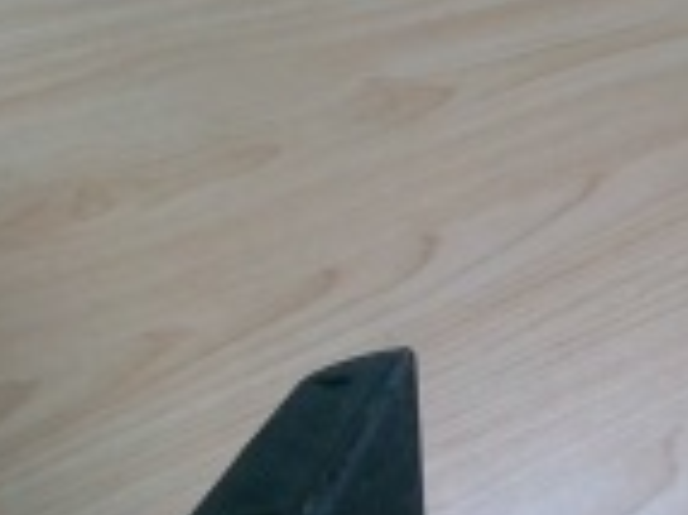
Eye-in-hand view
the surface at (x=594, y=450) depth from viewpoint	26.2 centimetres.
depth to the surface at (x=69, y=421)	27.0 centimetres.
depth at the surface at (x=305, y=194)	33.0 centimetres.
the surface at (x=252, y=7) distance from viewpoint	40.1 centimetres.
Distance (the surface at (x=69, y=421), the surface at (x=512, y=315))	11.7 centimetres.
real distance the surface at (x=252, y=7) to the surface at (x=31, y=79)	8.1 centimetres.
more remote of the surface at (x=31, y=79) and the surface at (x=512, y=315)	The surface at (x=31, y=79).
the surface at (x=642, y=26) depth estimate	40.8 centimetres.
